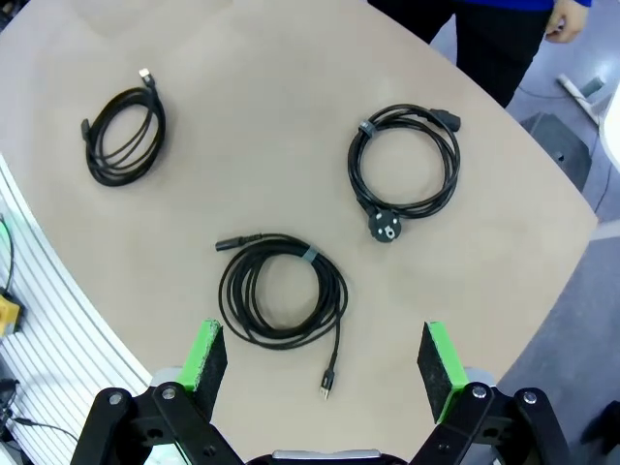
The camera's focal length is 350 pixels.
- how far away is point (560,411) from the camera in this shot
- Estimated at 121.1cm.
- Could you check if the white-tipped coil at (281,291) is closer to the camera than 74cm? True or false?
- true
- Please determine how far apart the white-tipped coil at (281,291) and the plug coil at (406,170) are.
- Roughly 21.5cm.
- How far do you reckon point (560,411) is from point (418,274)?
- It comes to 153.3cm.
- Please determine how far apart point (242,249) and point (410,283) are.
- The distance is about 20.5cm.
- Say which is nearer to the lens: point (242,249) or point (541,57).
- Closer: point (242,249)
